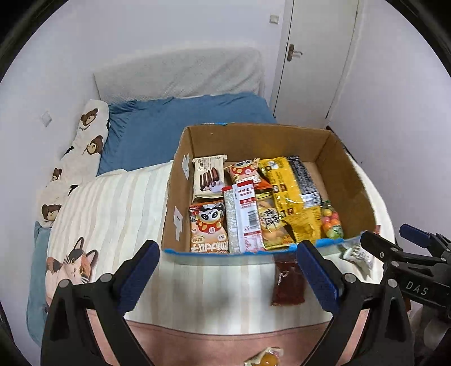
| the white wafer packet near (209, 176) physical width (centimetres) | 6.6 |
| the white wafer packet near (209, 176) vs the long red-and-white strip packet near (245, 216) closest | long red-and-white strip packet |
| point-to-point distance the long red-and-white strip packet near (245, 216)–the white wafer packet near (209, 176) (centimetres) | 12.3 |
